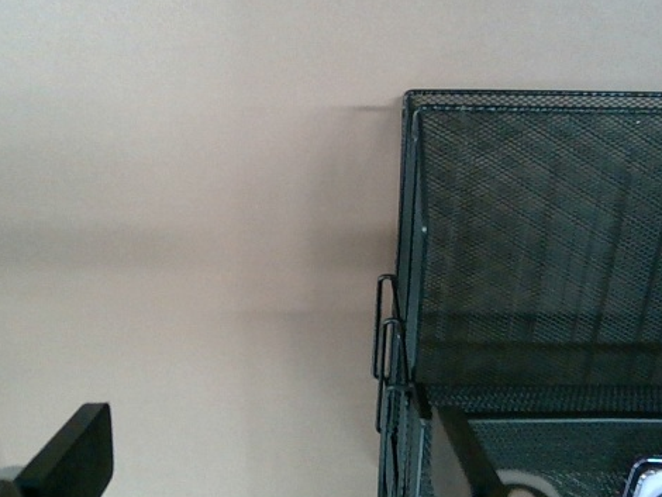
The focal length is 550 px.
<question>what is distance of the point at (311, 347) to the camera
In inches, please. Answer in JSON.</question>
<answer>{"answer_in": 17.2}</answer>
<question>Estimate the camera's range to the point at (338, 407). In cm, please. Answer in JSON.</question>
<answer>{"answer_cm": 46.0}</answer>
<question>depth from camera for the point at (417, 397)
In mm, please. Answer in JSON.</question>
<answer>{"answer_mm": 280}</answer>
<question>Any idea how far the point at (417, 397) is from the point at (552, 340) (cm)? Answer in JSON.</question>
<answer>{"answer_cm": 19.7}</answer>
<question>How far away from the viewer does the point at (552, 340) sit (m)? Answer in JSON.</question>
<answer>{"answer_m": 0.430}</answer>
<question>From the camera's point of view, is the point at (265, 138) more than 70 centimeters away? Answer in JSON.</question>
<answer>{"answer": false}</answer>
